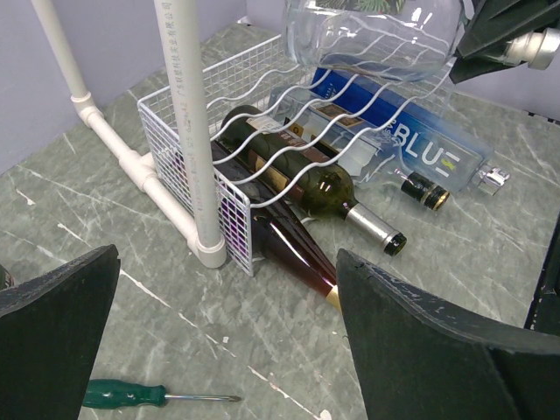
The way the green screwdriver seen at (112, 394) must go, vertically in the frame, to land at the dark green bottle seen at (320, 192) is up.
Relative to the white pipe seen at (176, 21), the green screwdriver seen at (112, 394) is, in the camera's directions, 8.4 centimeters to the left, 29.3 centimeters down and 12.9 centimeters forward.
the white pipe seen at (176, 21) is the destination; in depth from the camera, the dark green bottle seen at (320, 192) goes closer
